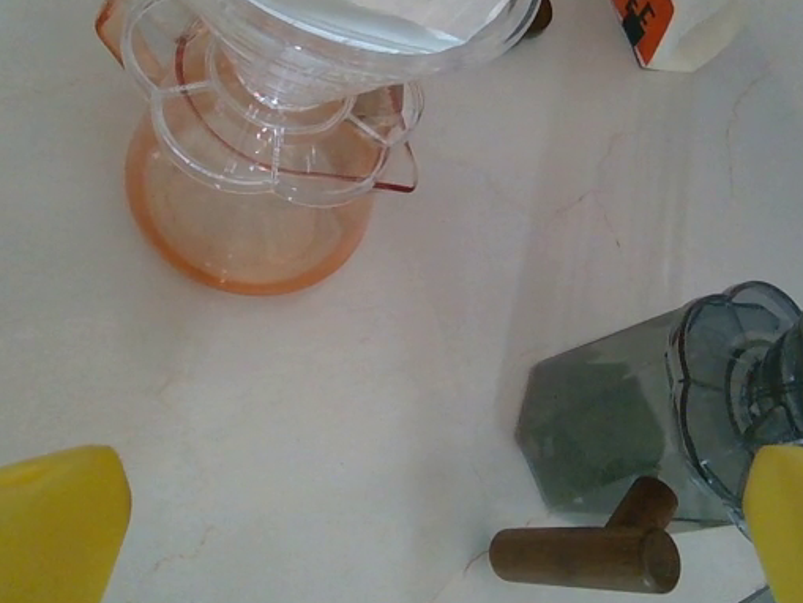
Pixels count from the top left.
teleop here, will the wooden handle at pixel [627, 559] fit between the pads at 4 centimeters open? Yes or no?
Yes
